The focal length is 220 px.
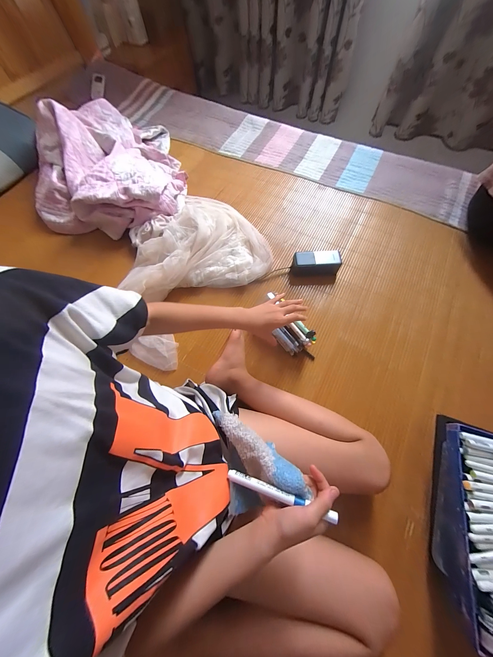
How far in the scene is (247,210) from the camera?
784 millimetres

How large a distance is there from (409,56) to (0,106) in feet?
5.82

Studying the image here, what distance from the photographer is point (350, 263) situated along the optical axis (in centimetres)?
66.2

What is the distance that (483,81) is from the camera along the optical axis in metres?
0.98

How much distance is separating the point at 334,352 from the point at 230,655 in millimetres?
537

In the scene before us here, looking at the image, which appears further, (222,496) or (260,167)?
(260,167)

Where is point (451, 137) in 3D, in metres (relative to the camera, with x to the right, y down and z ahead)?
(1.077, -1.001, 1.149)

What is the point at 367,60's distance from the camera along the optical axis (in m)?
1.04

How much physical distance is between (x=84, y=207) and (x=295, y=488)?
2.981 ft

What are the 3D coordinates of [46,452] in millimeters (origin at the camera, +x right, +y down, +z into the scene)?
(-124, 77, 136)

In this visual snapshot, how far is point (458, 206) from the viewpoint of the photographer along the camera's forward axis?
0.75 metres

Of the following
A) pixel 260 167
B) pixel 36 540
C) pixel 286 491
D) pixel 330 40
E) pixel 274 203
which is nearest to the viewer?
pixel 36 540

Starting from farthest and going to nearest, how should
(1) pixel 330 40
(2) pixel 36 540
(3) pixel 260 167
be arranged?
(1) pixel 330 40 → (3) pixel 260 167 → (2) pixel 36 540

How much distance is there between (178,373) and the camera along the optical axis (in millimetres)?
546

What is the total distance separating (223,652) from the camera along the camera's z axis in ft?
1.05

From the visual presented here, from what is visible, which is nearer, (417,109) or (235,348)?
(235,348)

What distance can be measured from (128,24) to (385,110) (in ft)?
5.99

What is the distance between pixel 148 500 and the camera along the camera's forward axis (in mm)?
209

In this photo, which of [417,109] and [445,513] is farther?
[417,109]

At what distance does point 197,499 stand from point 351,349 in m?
0.46

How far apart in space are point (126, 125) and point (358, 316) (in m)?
1.23

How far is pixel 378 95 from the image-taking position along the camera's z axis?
1119 mm

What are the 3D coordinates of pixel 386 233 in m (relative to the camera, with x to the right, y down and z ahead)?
(0.449, -0.304, 0.703)
